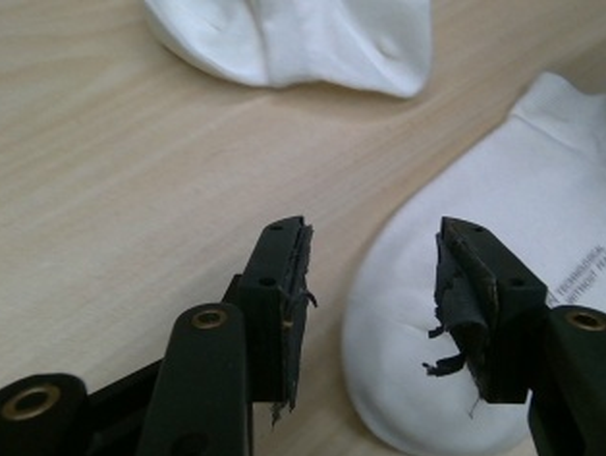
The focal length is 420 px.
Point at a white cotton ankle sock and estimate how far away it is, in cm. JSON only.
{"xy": [354, 43], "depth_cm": 17.0}
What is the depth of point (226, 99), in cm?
16.1
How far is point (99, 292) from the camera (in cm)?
12.1
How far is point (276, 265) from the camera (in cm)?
7.8
